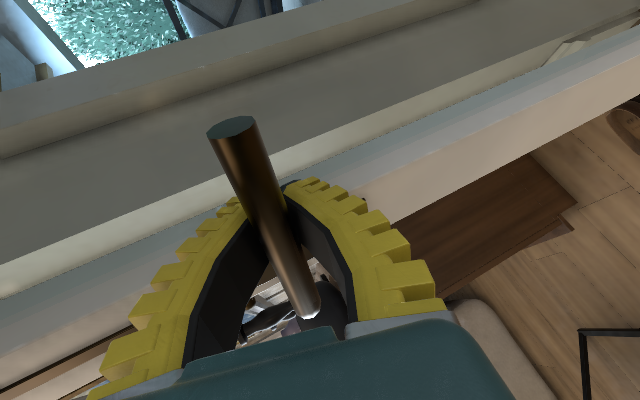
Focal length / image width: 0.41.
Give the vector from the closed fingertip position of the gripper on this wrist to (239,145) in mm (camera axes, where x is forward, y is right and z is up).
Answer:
(-57, -4, 23)

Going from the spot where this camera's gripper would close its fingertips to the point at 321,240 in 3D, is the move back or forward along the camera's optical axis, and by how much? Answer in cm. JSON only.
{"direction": "back", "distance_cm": 3.7}

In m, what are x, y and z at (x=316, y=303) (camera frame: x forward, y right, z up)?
(0.144, -0.002, -0.054)

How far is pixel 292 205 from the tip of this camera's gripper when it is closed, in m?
0.023

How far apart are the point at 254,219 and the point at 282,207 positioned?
0.011 m

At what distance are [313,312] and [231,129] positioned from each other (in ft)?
0.344

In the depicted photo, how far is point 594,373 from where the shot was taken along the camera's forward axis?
124.5 centimetres

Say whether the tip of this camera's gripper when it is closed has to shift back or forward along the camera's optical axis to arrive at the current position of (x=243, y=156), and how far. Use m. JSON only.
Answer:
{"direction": "back", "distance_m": 0.055}

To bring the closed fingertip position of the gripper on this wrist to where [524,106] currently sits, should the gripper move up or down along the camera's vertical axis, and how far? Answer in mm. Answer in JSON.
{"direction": "up", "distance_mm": 85}

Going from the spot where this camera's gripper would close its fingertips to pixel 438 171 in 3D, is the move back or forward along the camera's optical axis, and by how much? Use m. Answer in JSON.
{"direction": "forward", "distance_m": 0.084}

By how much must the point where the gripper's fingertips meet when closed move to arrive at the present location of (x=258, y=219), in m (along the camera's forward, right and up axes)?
(-0.039, -0.003, -0.001)

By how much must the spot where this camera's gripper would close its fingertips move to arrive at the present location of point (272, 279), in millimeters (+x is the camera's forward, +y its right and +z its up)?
(65, -16, -53)

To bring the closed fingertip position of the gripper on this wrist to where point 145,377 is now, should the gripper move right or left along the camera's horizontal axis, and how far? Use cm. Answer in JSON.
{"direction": "left", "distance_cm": 1.9}

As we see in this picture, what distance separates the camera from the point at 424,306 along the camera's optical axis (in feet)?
0.200

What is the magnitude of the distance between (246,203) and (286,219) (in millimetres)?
18

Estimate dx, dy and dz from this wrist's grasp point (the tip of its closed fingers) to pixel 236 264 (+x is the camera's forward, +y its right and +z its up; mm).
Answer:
(-35, -12, -18)

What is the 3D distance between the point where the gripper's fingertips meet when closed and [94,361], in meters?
0.158

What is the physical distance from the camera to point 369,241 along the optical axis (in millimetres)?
83

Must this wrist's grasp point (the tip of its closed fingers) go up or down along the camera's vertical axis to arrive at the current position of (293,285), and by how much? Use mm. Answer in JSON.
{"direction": "down", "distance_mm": 33}

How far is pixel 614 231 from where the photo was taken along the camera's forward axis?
0.937 meters
